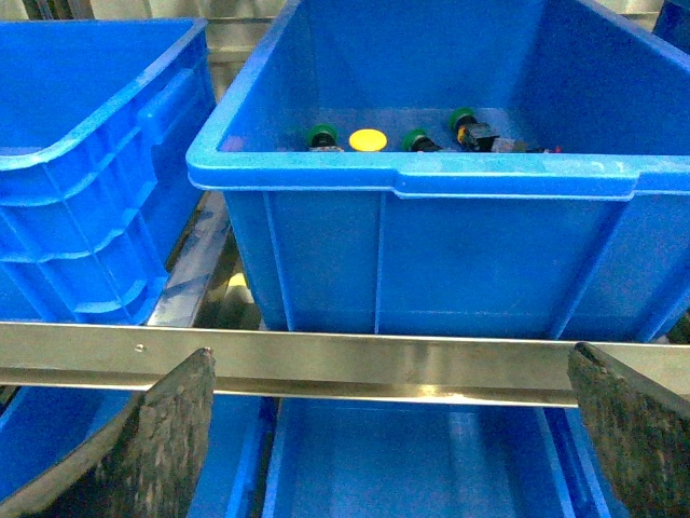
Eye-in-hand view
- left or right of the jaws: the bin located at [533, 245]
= right
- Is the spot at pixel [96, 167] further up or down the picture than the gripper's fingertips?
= up
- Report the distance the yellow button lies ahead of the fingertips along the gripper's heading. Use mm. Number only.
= 443
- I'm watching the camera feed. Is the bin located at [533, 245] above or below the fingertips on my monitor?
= above
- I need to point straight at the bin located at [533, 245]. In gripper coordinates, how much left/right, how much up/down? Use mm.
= 105 right, 48 down
